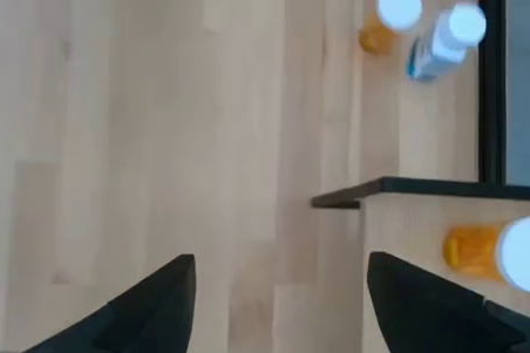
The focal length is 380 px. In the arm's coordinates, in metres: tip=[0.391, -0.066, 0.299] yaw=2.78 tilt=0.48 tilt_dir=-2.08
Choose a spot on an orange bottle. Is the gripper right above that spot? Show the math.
Orange bottle: pixel (515, 251)
Spot straight below the gripper: (240, 258)
Gap right in the picture ≈ 0.149 m
Gap up in the picture ≈ 0.007 m
Picture right, in the arm's axes = (cos(yaw), sin(yaw)) = (cos(2.78), sin(2.78)) = (-0.935, 0.354)
Picture up, in the arm's axes = (-sin(yaw), cos(yaw)) = (-0.354, -0.935)
Move = gap right × picture right + gap up × picture up = 0.149 × (-0.935, 0.354) + 0.007 × (-0.354, -0.935) = (-0.142, 0.046) m
New position = tip + move = (0.391, -0.066) + (-0.142, 0.046) = (0.249, -0.020) m
Length of the move = √((-0.142)² + 0.046²) = 0.149 m
Lined up (within 0.02 m)? 0.149 ≥ 0.02, so no
